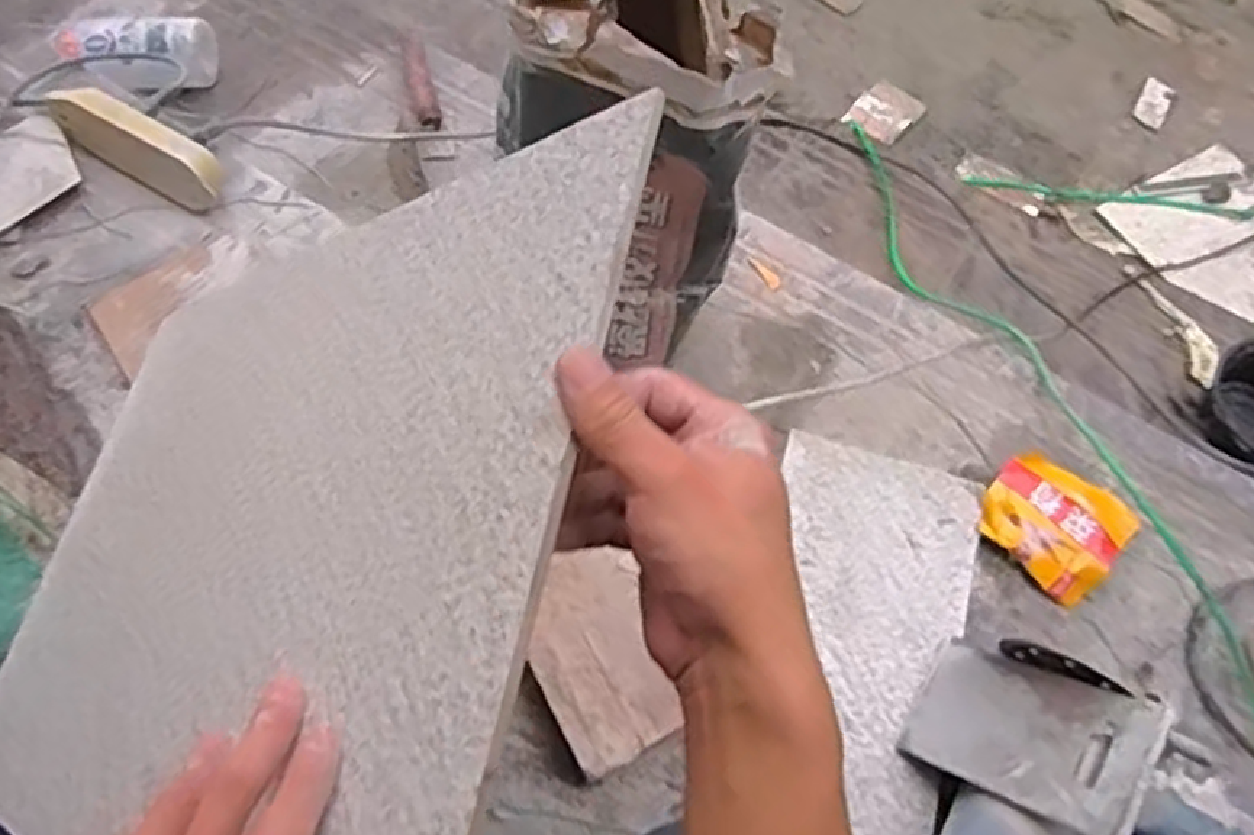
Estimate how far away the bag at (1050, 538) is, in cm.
99.6
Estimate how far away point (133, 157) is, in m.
0.92
